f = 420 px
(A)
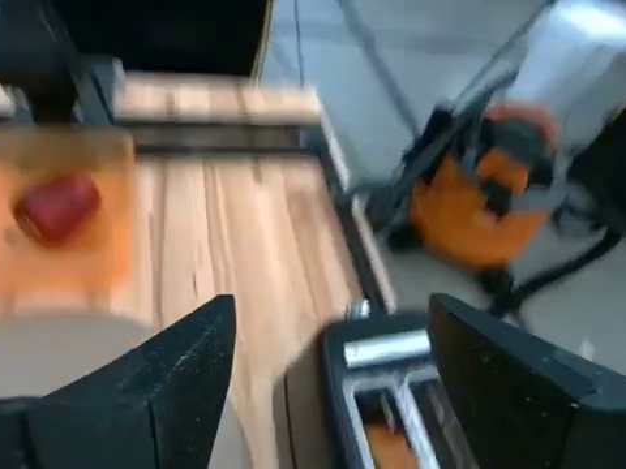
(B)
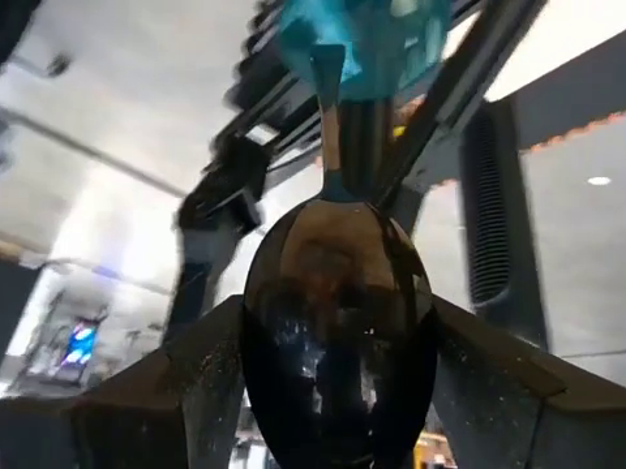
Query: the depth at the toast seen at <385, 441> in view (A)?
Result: 0.28 m.
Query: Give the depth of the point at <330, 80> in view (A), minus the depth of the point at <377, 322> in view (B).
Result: 2.16 m.
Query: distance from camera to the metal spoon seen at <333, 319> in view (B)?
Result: 0.09 m.
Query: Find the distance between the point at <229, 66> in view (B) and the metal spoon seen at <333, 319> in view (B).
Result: 1.65 m.
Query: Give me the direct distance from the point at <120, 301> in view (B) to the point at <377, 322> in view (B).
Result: 4.87 m.
